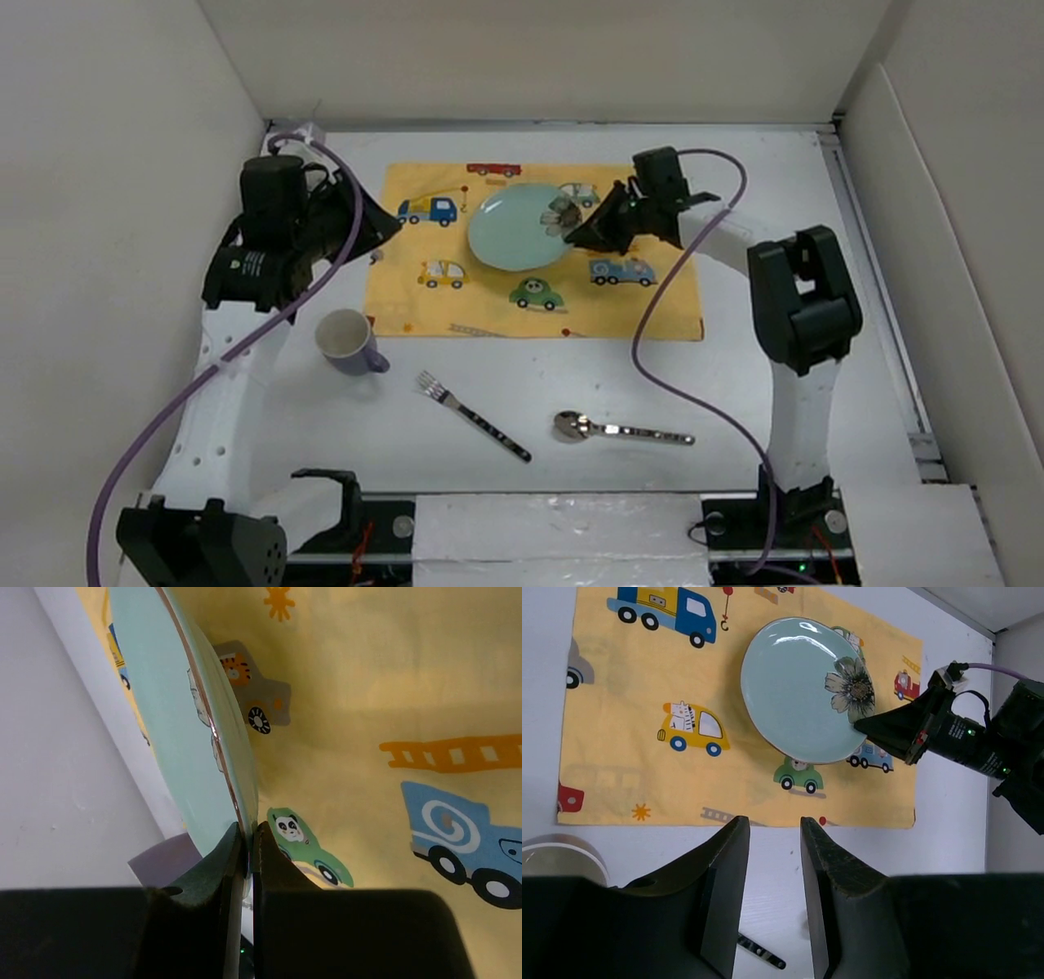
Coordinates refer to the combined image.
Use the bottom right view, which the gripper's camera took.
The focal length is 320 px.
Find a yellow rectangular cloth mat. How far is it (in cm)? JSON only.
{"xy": [628, 775], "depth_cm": 34.7}
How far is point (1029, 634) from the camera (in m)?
0.78
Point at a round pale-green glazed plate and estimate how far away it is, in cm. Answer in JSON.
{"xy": [787, 685], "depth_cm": 42.5}
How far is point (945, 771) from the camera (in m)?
0.67
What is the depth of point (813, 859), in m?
0.09
